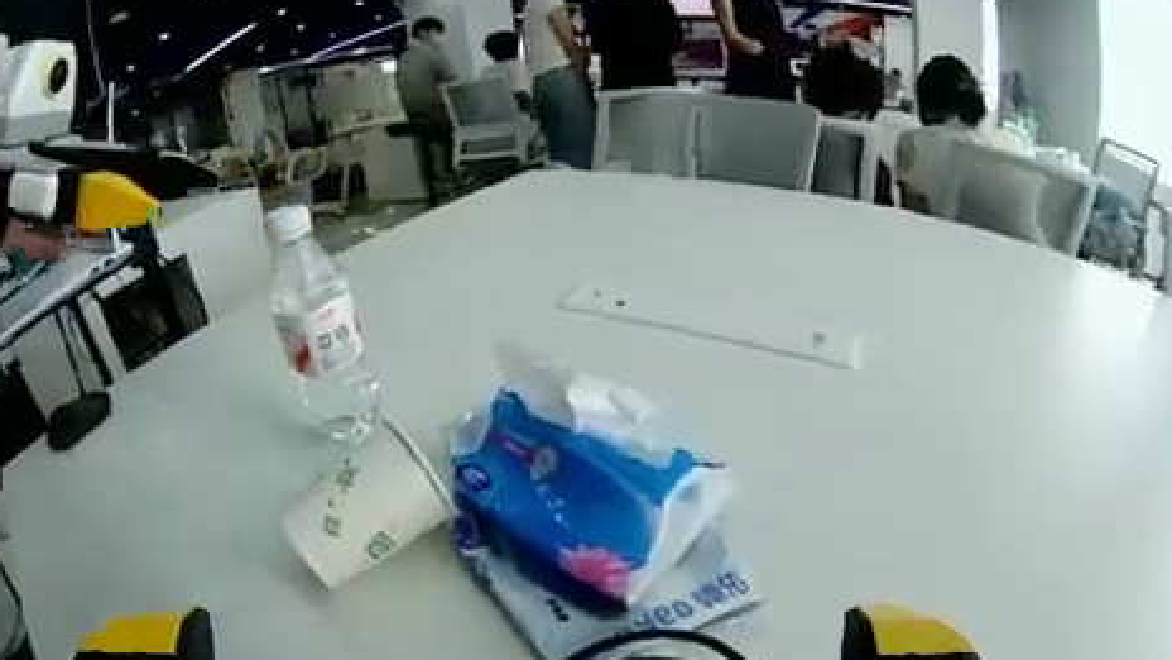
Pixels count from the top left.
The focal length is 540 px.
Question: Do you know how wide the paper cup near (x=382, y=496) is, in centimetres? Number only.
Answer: 5.4

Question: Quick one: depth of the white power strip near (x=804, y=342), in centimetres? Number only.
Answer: 43.9

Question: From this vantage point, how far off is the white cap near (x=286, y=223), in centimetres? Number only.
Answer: 32.7

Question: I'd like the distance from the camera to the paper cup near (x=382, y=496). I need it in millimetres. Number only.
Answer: 267

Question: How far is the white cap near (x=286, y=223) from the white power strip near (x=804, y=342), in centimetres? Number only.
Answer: 44.0

